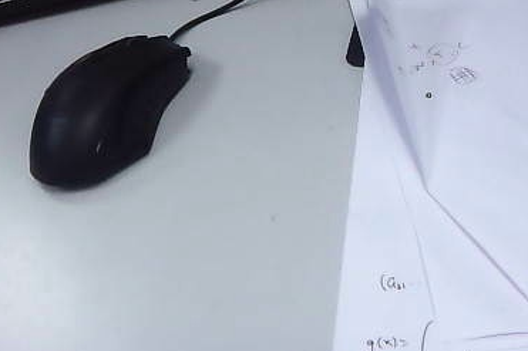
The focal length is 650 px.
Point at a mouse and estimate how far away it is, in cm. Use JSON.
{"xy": [100, 110], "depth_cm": 33.1}
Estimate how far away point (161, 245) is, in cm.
29.0
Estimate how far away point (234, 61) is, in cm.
39.5
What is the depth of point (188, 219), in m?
0.30
